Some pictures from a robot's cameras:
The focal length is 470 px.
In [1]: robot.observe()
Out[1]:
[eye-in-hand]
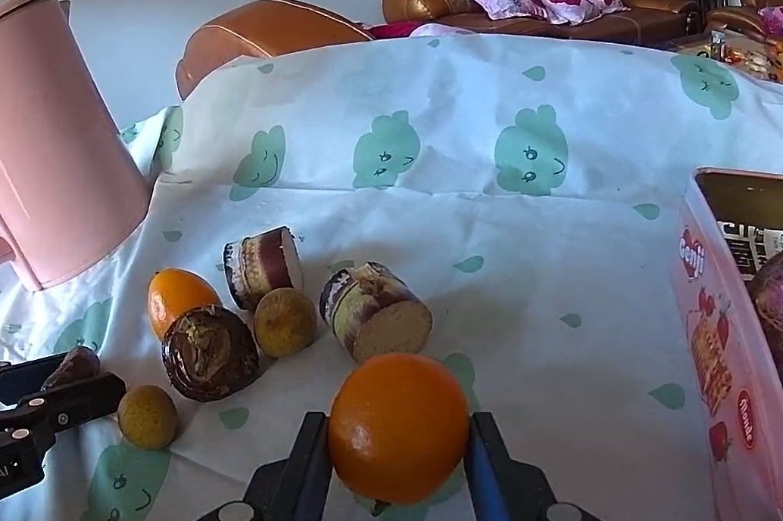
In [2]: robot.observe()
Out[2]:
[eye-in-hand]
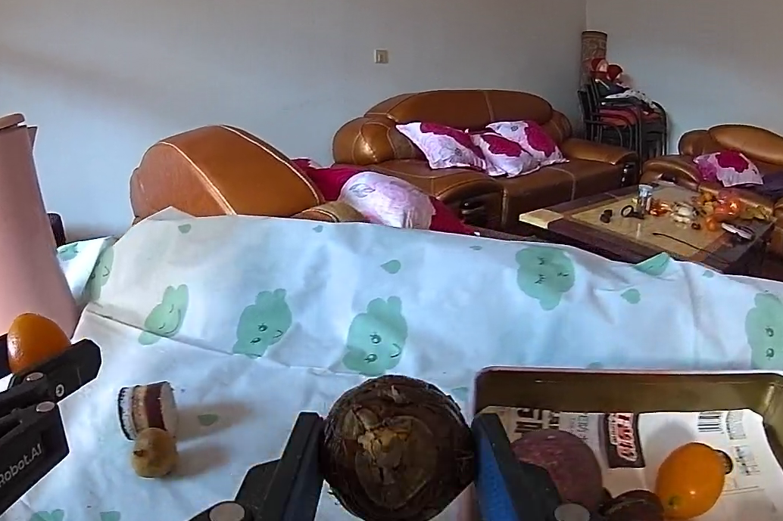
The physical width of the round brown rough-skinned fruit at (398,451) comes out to 3.6 cm.
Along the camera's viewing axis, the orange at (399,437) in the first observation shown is 10.0 cm out.
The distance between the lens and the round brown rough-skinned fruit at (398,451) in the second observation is 10.0 cm.
